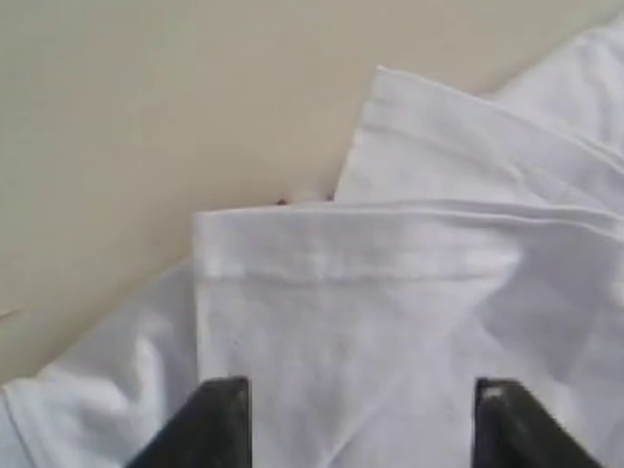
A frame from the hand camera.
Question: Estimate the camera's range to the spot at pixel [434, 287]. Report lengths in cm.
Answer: 26.2 cm.

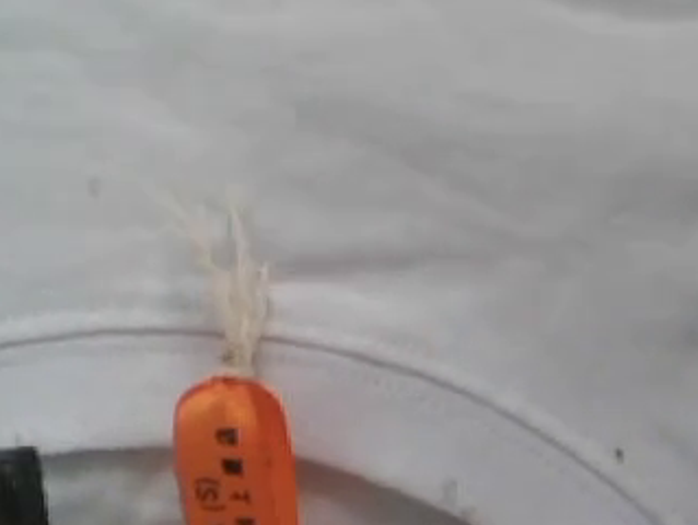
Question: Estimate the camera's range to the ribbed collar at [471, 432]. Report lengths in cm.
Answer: 16.9 cm.

